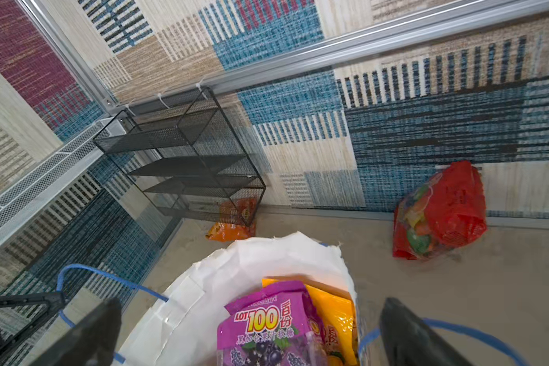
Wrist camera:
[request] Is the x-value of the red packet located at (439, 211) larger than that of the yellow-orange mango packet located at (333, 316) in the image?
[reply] yes
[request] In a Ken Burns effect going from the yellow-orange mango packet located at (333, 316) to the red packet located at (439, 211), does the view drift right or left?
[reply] right
